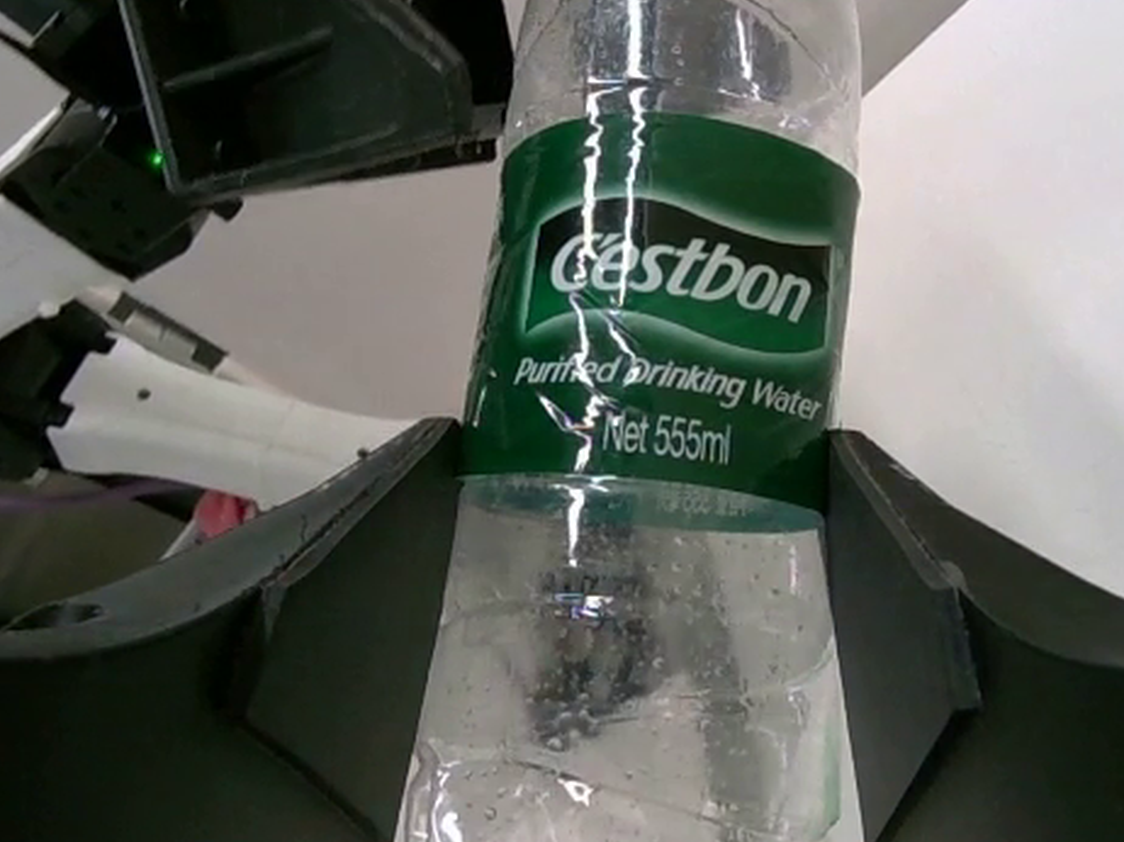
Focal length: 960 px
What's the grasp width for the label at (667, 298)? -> 56 mm
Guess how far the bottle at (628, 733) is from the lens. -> 130 mm
